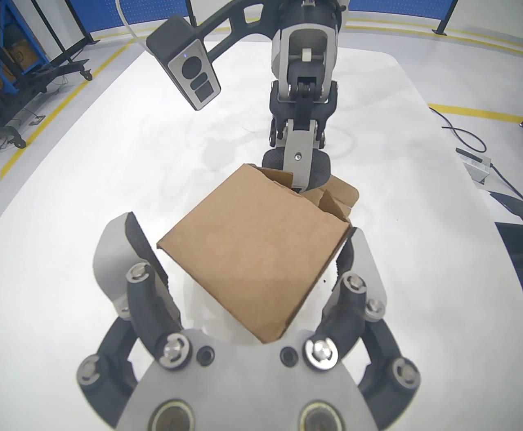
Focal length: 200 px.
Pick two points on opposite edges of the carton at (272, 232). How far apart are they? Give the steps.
Physical size ≈ 8.3 cm
Opposite edges: (220, 184), (320, 276)
Apparent size = √((320 - 220)² + (276 - 184)²) = 136 px
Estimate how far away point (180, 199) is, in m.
0.224
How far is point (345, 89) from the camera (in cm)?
34.1
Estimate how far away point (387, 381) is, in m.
0.059
